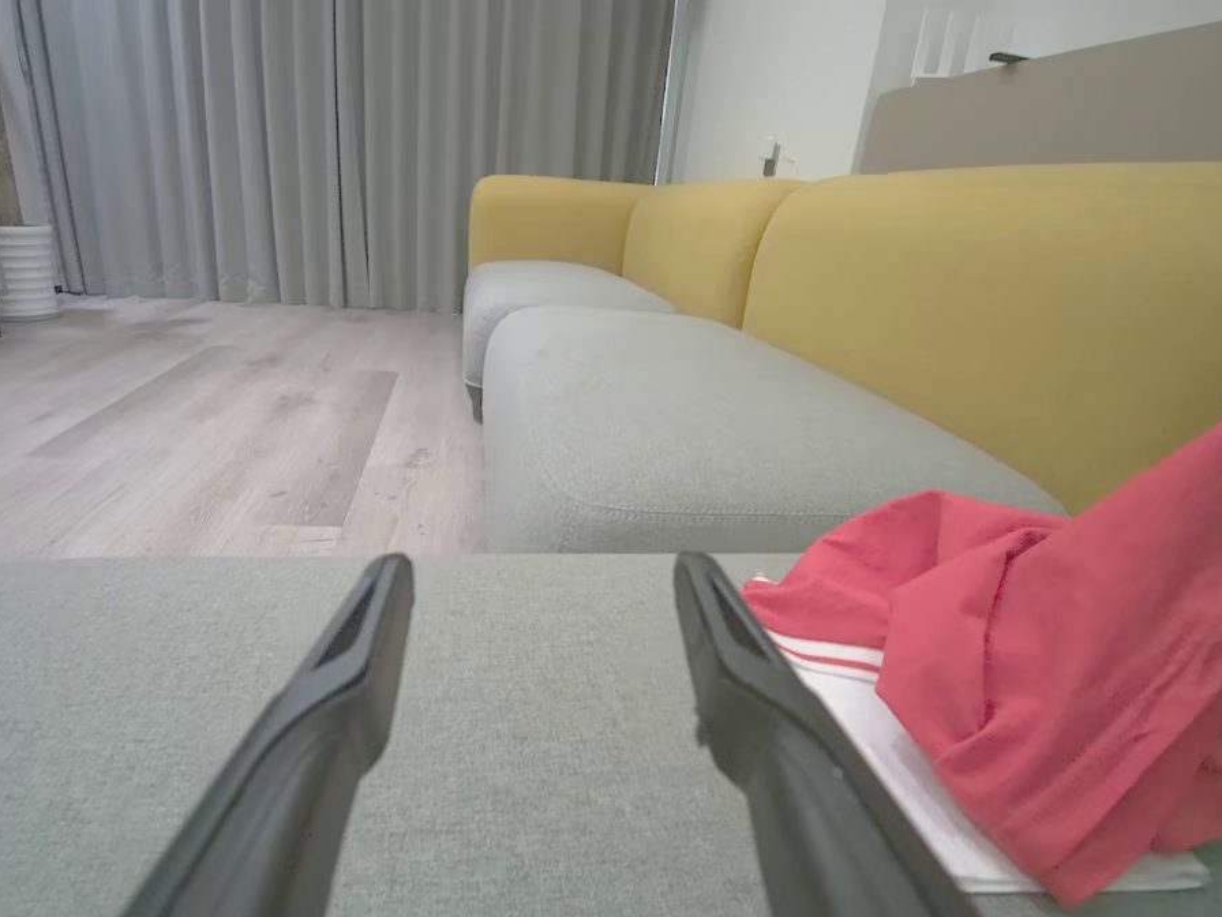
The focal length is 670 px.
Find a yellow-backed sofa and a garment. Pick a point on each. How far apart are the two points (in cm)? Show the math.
Yellow-backed sofa: pixel (1031, 287), depth: about 77.1 cm
Garment: pixel (1057, 669), depth: about 21.6 cm
Offset in the image plane: about 52.3 cm
Depth offset = 77.1 - 21.6 = 55.5 cm
Total distance = sqrt(offset in the image plane^2 + depth offset^2) = sqrt(52.3^2 + 55.5^2) = 76.3 cm
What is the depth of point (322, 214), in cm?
318.9
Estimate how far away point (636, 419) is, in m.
0.711
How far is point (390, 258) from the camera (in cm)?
330.6
